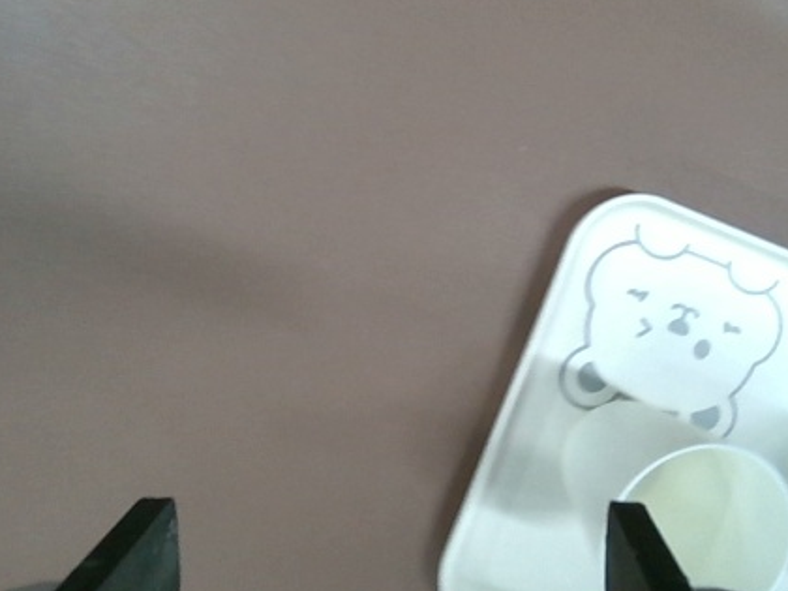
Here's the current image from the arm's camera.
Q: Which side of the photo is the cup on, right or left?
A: Right.
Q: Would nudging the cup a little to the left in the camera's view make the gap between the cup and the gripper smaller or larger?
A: Smaller.
